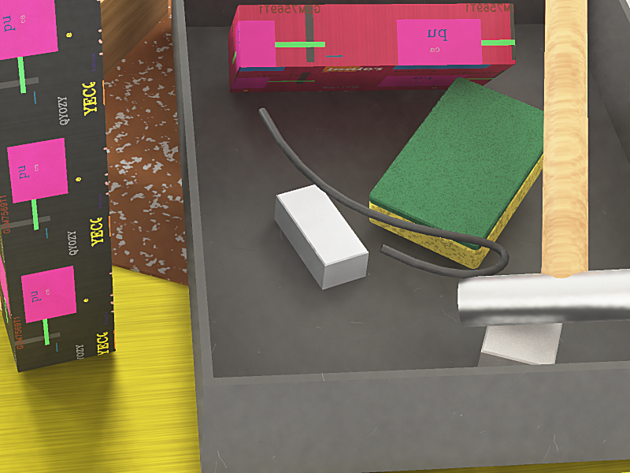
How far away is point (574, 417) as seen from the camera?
70.8cm

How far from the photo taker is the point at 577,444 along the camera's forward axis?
2.377ft

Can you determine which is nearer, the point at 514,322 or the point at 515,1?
the point at 514,322

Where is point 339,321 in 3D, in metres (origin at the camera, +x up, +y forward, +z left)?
(-0.049, 0.793, -0.014)

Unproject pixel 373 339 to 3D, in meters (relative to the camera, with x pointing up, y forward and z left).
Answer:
(-0.058, 0.785, -0.033)

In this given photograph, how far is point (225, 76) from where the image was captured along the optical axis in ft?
3.125

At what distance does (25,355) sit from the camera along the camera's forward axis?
74.4cm

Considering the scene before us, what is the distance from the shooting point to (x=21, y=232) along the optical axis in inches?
26.93

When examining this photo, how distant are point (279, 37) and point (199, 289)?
21.2cm

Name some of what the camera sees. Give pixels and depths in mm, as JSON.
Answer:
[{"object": "sponge", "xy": [464, 169], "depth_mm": 834}]

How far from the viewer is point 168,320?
0.791m

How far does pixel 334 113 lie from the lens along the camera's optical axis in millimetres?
931

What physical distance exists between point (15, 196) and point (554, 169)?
11.57 inches

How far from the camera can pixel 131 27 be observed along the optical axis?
958 millimetres

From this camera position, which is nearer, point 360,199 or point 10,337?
point 10,337

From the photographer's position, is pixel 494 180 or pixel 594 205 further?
pixel 594 205

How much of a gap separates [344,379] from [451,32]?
0.287 m

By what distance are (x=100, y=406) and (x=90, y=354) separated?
0.111 feet
